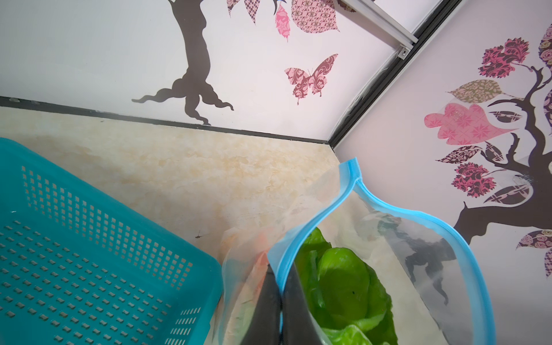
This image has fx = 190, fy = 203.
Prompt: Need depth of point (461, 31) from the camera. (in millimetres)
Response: About 540 millimetres

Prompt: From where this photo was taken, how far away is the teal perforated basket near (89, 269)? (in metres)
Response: About 0.282 metres

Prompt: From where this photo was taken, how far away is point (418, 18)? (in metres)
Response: About 0.581 metres

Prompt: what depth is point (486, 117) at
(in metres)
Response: About 0.495 metres

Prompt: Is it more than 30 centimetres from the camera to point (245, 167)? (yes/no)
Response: Yes

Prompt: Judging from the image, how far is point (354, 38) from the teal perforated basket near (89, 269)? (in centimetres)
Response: About 76.5 centimetres

